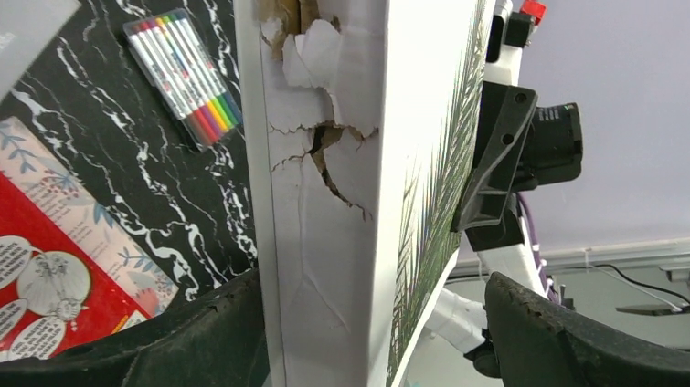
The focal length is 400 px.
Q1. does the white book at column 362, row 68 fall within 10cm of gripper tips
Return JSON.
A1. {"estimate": true}

